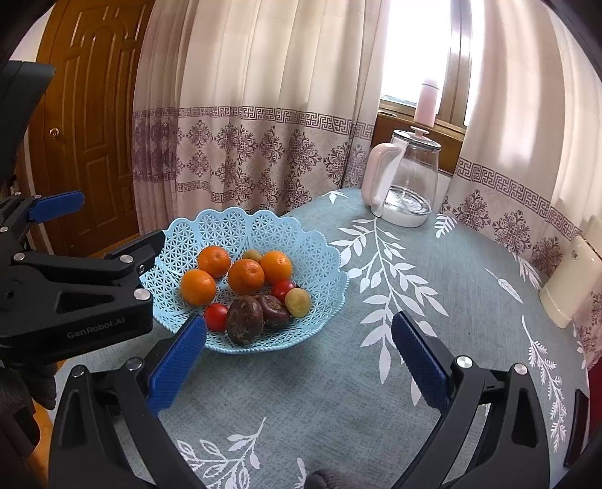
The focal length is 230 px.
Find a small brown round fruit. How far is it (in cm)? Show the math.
Location: (297, 301)
Opposite edges: (292, 289), (305, 315)
Span in the image = √((305 - 292)² + (315 - 289)²) = 29 px
Physical span ≈ 2.9 cm
Distance from the camera = focal length × physical span / span in the image = 230 × 2.9 / 29 = 23.0 cm
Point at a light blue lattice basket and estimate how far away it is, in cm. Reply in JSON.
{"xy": [233, 230], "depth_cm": 31.0}
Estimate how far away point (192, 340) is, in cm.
9.2
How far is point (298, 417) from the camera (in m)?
0.155
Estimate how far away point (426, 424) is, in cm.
14.7
